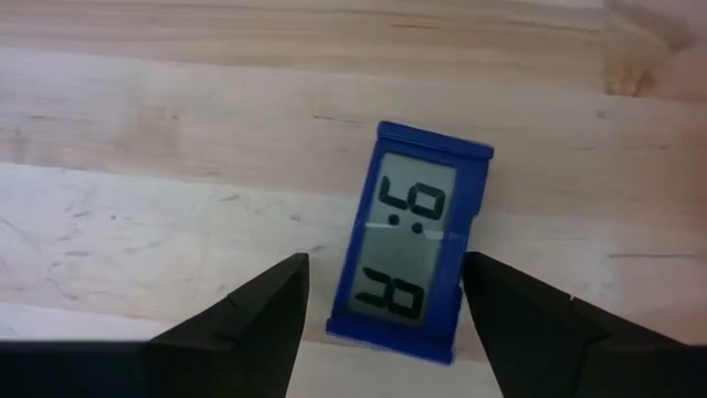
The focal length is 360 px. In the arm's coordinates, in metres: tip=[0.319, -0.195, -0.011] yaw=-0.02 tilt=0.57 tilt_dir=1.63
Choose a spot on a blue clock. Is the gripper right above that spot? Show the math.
Blue clock: pixel (414, 257)
Where the gripper would land: (389, 264)
Error right in the image: about 0.006 m
Error up in the image: about 0.001 m
Image right, in the arm's axes = (cos(yaw), sin(yaw)) = (cos(-0.02), sin(-0.02)) = (1.000, -0.020)
Image up, in the arm's axes = (-sin(yaw), cos(yaw)) = (0.020, 1.000)
Move = error right * image right + error up * image up = 0.006 * (1.000, -0.020) + 0.001 * (0.020, 1.000) = (0.006, 0.001) m
New position = tip + move = (0.319, -0.195) + (0.006, 0.001) = (0.325, -0.194) m
Distance to move = sqrt(0.006^2 + 0.001^2) = 0.006 m
Lined up (within 0.02 m)? 0.006 < 0.02, so yes
